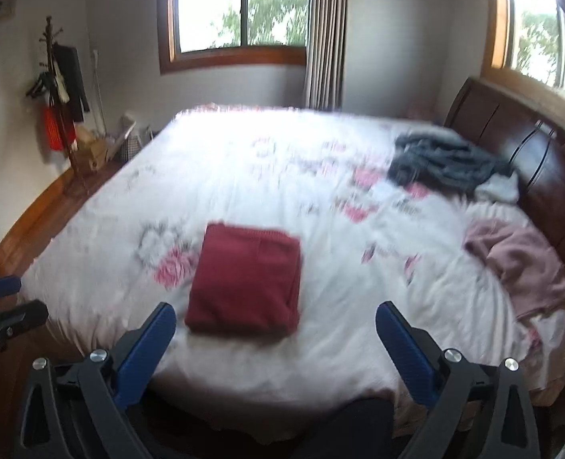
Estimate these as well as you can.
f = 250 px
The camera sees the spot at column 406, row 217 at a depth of 75.4 centimeters.
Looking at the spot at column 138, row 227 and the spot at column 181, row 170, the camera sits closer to the spot at column 138, row 227.
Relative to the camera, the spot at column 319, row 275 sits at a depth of 58.4 centimeters.
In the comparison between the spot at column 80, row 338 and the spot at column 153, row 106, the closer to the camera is the spot at column 80, row 338.
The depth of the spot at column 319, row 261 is 61.8 centimeters.
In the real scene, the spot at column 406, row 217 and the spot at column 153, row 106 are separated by 255.3 centimeters, point to point.
